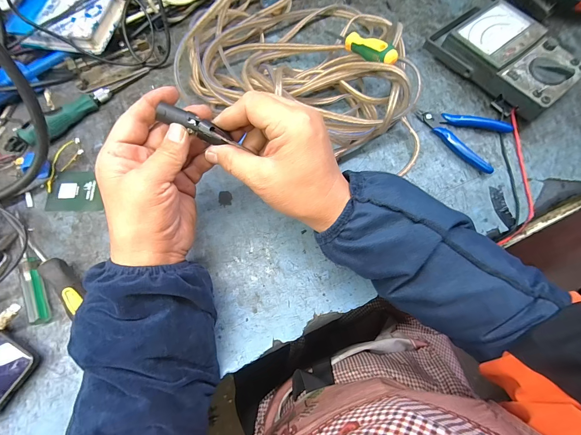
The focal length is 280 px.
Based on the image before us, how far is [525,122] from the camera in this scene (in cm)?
40.3

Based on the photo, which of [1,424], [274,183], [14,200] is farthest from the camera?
[14,200]

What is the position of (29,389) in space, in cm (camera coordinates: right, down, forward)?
(-27.7, 18.3, 30.0)

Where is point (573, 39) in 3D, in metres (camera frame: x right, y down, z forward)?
(0.465, -0.294, 0.465)

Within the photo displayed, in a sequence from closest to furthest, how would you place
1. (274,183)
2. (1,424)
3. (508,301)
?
(274,183) < (508,301) < (1,424)

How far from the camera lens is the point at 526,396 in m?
0.24

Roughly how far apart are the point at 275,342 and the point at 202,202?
0.19 meters

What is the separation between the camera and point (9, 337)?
30.4cm

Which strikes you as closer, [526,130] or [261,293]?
[261,293]

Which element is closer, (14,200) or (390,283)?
(390,283)

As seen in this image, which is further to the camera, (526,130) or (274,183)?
(526,130)

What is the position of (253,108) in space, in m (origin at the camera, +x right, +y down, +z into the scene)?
(-0.029, -0.086, 0.221)

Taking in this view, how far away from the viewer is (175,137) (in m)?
0.24

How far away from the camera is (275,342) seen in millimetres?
313

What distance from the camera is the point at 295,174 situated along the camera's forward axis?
22.5 cm

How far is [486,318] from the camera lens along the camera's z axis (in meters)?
0.27

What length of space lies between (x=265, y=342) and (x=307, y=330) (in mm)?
48

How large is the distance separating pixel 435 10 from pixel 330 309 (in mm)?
516

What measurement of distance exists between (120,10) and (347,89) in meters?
0.34

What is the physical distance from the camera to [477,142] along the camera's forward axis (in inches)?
15.48

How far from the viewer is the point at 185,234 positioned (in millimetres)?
263

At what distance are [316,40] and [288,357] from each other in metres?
0.57

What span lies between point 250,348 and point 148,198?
196 mm
